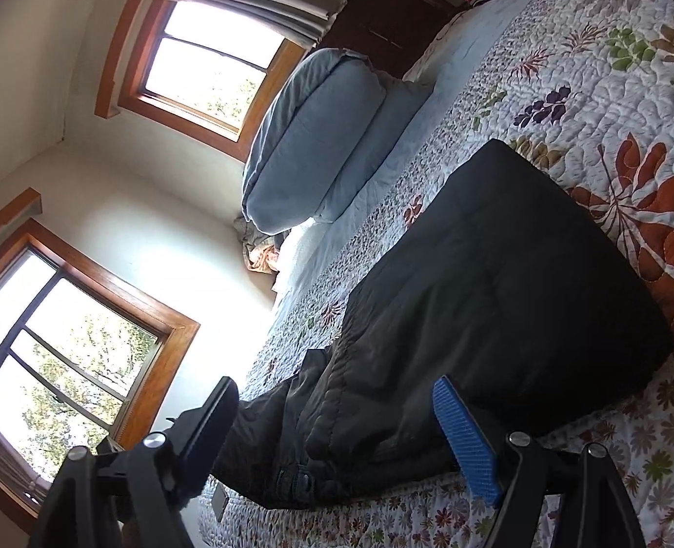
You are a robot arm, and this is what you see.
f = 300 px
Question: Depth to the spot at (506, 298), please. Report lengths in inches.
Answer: 5 in

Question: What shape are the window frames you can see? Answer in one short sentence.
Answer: The window frames are rectangular.

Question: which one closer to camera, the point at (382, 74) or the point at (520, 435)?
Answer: the point at (520, 435)

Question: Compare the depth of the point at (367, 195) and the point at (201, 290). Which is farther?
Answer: the point at (201, 290)

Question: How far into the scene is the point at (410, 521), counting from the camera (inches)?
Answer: 6 in

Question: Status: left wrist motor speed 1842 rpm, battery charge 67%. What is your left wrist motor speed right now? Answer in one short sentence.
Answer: My left wrist motor speed is 1842 rpm.

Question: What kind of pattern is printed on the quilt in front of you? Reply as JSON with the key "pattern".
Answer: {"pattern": "floral and leaf print"}

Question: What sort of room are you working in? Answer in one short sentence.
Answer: I'm in a bedroom.

